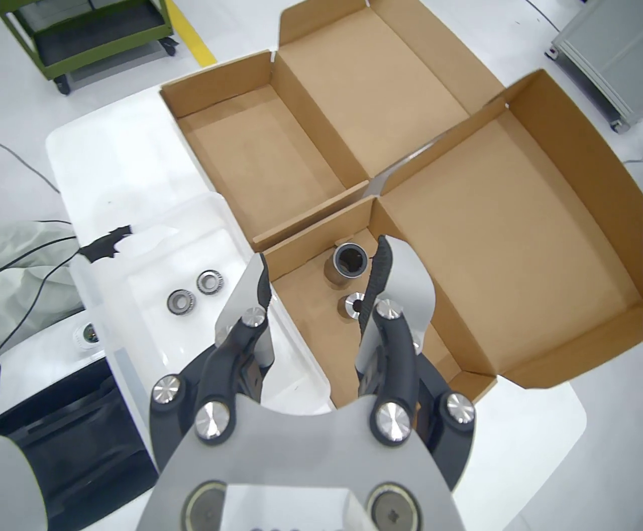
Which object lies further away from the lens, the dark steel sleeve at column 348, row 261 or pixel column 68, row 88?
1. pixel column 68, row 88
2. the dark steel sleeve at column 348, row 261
1. pixel column 68, row 88
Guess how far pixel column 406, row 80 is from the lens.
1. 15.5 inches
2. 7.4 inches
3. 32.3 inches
1. 15.5 inches
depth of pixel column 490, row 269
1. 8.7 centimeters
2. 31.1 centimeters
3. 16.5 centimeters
2. 31.1 centimeters
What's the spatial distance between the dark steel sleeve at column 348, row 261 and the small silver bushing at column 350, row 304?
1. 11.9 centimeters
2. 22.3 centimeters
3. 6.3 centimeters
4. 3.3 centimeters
3. 6.3 centimeters
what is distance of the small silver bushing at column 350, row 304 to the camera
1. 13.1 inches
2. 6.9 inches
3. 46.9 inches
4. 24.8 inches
1. 13.1 inches
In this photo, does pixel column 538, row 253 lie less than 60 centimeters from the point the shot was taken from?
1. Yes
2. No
1. Yes
